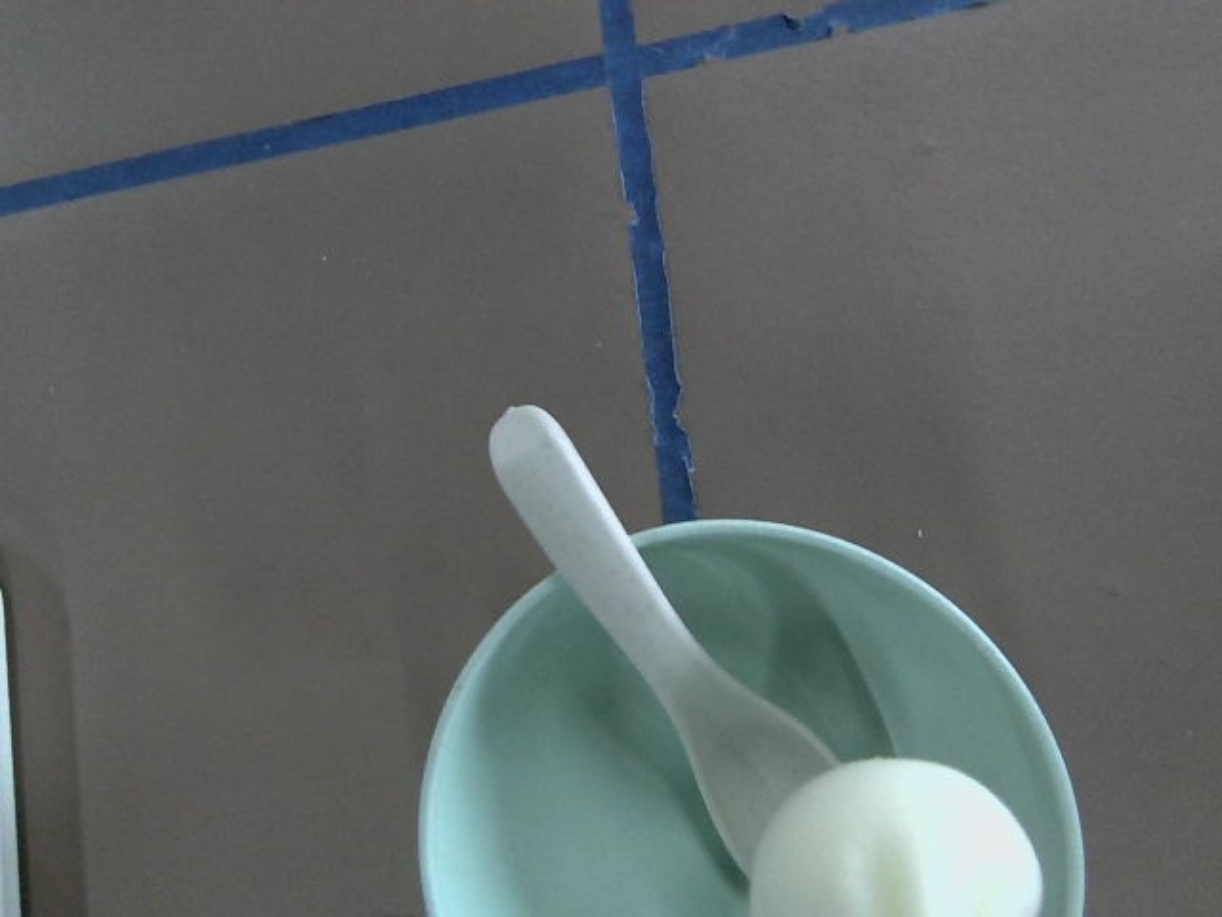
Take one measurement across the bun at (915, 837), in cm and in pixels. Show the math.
Actual size ~ 5.5 cm
Opposite edges: (762, 837), (1028, 837)
Size in pixels = 1028 - 762 = 266 px
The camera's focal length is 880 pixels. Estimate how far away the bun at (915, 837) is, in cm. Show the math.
Distance = focal length * actual size / size in pixels = 880 * 5.5 / 266 = 18.2 cm
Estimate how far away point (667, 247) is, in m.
0.253
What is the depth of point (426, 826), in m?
0.195
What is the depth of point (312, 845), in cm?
26.0
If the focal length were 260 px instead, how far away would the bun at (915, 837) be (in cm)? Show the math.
Distance = focal length * actual size / size in pixels = 260 * 5.5 / 266 = 5.4 cm
